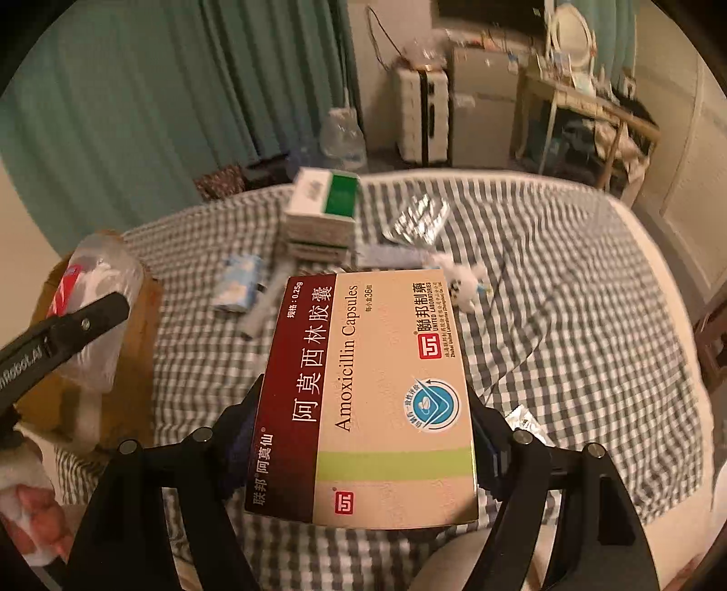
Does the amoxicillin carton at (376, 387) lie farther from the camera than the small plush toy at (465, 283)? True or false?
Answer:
False
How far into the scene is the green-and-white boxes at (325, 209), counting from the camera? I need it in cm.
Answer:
Roughly 27.7 cm
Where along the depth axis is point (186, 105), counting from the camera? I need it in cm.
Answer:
Roughly 100.7 cm
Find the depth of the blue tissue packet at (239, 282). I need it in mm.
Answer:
Roughly 304 mm
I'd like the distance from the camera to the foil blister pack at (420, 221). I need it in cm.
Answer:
Roughly 33.6 cm
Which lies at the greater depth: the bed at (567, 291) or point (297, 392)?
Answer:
The bed at (567, 291)
